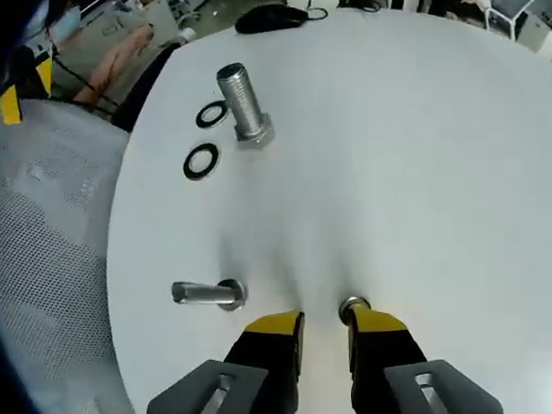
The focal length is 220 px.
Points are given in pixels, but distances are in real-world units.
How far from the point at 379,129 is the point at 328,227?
0.296ft

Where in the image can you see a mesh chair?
[35,232]

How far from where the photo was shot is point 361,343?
70 mm

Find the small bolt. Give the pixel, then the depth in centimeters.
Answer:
(206,294), 9.5 centimeters

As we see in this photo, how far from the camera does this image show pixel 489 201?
11.4 cm

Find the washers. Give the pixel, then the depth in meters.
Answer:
(201, 162), 0.182 meters

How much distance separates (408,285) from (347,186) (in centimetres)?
7.7

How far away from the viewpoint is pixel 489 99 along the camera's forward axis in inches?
5.71

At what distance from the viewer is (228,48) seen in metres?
0.26

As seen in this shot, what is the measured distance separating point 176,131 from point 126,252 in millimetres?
127

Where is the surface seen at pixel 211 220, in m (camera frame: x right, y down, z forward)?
(-0.048, 0.010, 0.159)

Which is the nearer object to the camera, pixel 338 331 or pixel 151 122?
pixel 338 331

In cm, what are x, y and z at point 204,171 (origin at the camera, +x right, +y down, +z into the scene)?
(-5.9, -2.8, 17.6)

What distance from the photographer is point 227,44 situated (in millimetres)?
270

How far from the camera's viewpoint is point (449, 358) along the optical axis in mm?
87

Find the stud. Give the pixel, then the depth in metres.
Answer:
(244, 101), 0.133 metres

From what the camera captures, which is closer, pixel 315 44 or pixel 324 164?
pixel 324 164

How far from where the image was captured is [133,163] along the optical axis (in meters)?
0.21

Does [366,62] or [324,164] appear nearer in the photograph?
[324,164]

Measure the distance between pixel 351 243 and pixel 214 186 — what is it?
10.8 cm

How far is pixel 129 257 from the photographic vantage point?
16.8 centimetres
